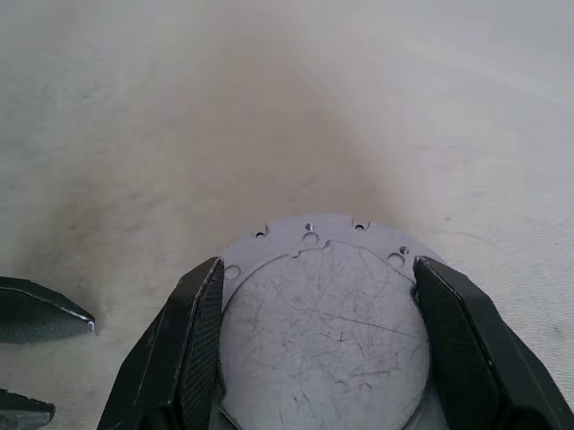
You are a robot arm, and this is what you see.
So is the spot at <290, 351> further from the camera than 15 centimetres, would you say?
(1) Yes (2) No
2
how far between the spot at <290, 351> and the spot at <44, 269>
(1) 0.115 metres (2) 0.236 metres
1
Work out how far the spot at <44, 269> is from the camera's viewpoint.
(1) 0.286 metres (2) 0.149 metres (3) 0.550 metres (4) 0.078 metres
2
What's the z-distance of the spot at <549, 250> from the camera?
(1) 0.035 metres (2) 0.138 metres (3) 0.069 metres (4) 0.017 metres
2
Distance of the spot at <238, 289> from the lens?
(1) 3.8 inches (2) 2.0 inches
1
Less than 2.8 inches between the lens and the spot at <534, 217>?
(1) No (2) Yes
1
